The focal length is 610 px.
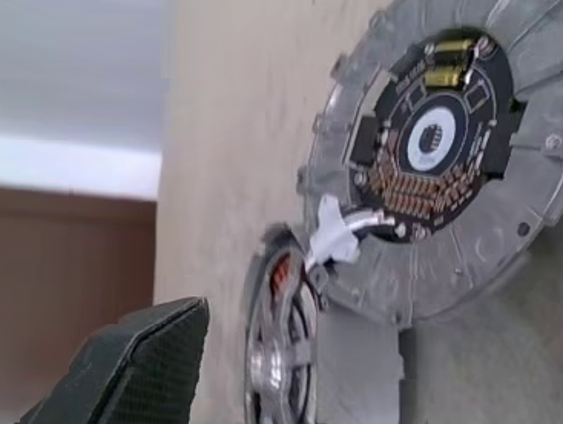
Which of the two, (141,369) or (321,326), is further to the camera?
(321,326)

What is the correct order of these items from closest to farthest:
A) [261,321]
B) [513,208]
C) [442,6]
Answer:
[513,208] → [442,6] → [261,321]

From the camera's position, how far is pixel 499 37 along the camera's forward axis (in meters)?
0.128

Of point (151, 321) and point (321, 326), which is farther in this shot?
point (321, 326)

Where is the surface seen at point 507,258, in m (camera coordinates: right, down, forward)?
(0.042, 0.009, 0.110)

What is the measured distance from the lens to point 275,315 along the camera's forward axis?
0.655 feet

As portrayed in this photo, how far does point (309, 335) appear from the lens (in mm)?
170

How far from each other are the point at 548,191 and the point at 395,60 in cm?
6.9

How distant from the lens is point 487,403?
0.455ft

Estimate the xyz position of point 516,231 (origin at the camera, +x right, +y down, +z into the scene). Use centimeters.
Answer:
(4.4, 0.4, 11.0)

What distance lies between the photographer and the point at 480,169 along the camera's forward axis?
12.5cm

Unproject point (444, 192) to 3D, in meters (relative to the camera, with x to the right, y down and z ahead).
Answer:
(0.037, -0.004, 0.134)

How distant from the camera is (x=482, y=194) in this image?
122 mm

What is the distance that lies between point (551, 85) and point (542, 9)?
1.8 cm

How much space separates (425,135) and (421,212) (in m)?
0.020

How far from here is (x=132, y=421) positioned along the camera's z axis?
7.1 centimetres

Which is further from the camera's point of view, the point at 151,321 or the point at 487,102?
the point at 487,102

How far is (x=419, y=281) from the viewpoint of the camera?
0.132 meters

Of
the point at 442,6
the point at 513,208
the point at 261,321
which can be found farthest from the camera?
the point at 261,321

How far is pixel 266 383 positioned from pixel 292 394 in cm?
2.4

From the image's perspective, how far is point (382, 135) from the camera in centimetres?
16.3

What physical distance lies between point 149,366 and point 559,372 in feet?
0.274
